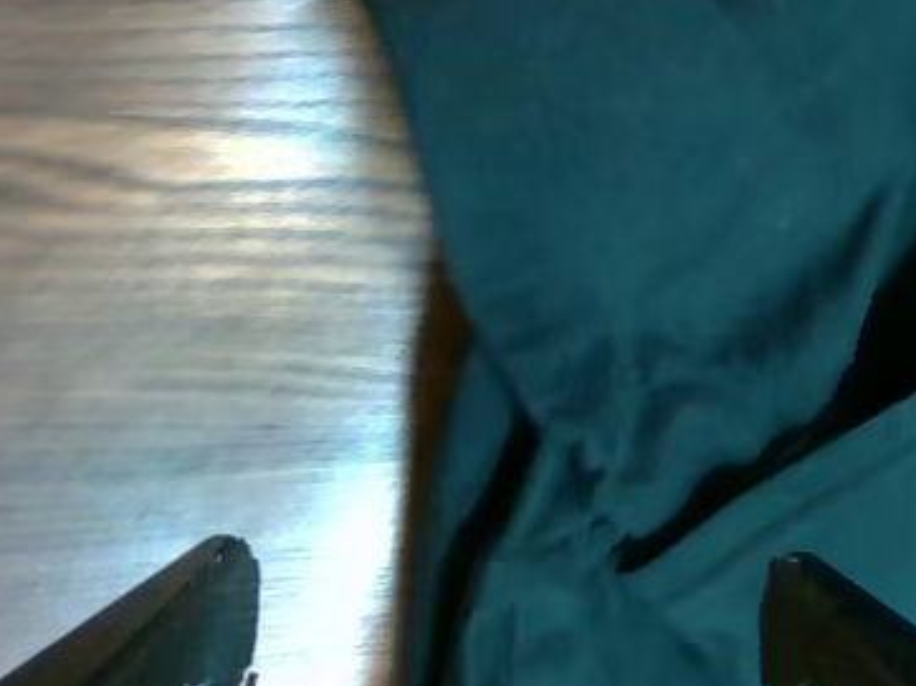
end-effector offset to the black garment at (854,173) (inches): right 3, then up 0, then forward 5
